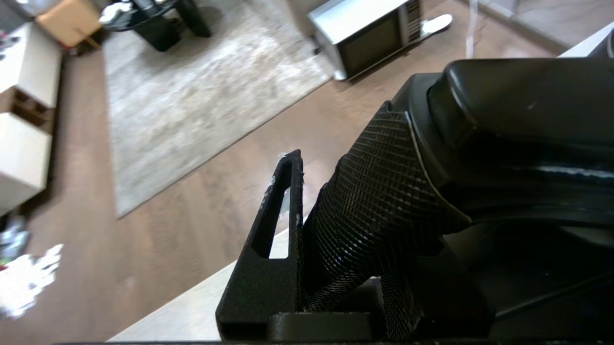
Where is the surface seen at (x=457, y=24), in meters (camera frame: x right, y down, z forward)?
(0.822, -0.822, 1.707)

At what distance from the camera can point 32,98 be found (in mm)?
2559

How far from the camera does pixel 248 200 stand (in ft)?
5.33

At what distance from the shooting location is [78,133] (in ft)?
8.25

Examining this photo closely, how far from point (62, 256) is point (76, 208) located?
1.086 ft

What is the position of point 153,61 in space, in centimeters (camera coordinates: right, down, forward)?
(-132.6, -96.7, 266.6)

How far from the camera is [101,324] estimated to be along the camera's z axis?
155.5 cm

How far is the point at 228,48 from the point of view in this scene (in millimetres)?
2374

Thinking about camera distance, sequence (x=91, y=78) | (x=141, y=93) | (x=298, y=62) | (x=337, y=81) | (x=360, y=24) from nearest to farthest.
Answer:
(x=360, y=24), (x=337, y=81), (x=298, y=62), (x=141, y=93), (x=91, y=78)

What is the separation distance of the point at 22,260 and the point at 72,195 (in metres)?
0.49

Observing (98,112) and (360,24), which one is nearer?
(360,24)

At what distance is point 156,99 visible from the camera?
2365 millimetres

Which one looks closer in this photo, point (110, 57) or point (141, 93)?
point (141, 93)

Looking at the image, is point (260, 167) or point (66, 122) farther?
point (66, 122)

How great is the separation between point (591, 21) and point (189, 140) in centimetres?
215.7

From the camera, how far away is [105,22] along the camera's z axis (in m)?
2.21

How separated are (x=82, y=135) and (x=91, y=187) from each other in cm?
61.6

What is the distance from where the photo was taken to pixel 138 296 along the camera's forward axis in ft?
5.12

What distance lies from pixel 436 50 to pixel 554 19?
0.51 metres

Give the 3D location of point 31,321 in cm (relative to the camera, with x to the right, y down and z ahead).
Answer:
(-154.5, 82.6, 172.8)

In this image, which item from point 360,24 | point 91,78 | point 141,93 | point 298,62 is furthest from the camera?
point 91,78

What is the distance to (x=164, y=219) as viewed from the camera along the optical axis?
1.75 m

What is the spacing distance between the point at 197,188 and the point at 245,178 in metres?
0.31
